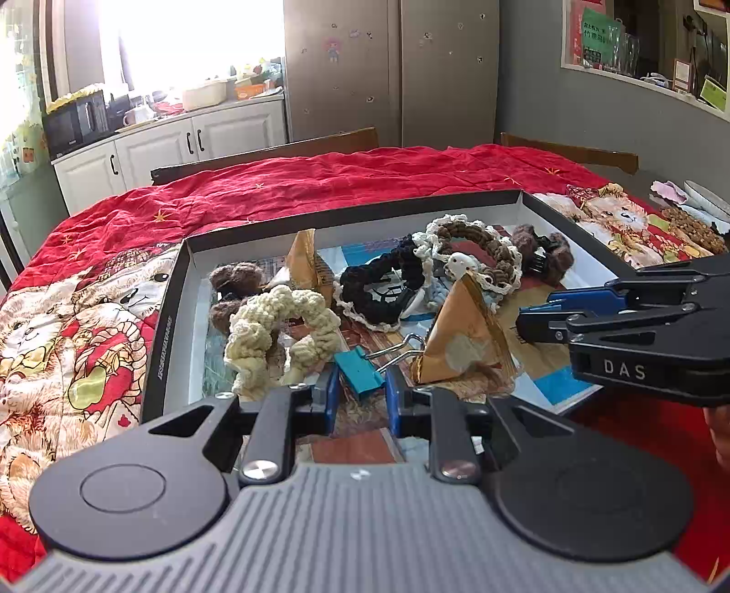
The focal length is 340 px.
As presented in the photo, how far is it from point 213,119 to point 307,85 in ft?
1.920

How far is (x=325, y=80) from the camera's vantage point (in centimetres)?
110.7

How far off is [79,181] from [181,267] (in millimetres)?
1869

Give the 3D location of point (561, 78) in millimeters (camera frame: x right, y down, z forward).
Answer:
(765, -811, 945)

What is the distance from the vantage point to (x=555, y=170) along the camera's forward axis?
475mm

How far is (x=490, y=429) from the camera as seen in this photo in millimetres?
85

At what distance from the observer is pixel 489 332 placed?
158mm

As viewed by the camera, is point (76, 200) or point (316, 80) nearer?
point (316, 80)

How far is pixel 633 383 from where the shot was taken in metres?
0.100

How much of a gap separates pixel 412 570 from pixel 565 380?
0.173m

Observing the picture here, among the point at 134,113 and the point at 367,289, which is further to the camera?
the point at 134,113

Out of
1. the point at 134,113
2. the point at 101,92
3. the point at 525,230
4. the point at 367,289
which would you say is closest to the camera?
the point at 367,289

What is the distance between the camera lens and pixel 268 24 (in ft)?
4.820

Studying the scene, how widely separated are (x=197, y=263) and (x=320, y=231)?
104 mm

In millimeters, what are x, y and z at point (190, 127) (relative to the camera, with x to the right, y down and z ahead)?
(-833, -791, 1368)

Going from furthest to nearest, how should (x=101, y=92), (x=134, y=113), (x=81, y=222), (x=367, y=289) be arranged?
(x=134, y=113) > (x=101, y=92) > (x=81, y=222) > (x=367, y=289)

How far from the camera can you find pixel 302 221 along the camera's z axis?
26.6 cm

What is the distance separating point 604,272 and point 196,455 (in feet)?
0.947

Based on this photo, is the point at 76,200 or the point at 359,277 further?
the point at 76,200

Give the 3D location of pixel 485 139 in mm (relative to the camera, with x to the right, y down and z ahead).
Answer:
(567, -689, 1381)

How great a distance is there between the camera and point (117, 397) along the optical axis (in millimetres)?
164

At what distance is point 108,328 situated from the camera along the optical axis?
0.216 m

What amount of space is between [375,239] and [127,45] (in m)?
2.282
